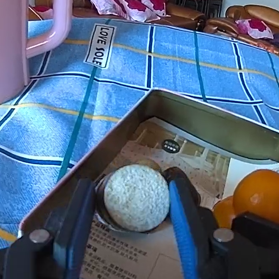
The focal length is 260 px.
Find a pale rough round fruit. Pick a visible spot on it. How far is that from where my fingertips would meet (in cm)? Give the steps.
Where the fingertips would meet: pixel (130, 188), depth ≈ 13.1 cm
Pale rough round fruit: pixel (137, 198), depth ≈ 10.8 cm
Forward = object depth - fingertip depth = 10.8 - 13.1 = -2.3 cm
Right of the fingertips ≈ 0.3 cm
Down from the fingertips ≈ -0.2 cm
Straight-line distance = √(forward² + right² + down²) = √((-2.3)² + 0.3² + (-0.2)²) = 2.3 cm
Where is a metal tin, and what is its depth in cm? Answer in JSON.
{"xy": [207, 119], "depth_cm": 25.2}
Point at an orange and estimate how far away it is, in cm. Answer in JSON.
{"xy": [265, 196], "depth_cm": 11.6}
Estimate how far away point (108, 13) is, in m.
2.084
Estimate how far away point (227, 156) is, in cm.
25.3
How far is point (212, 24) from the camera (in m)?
3.175
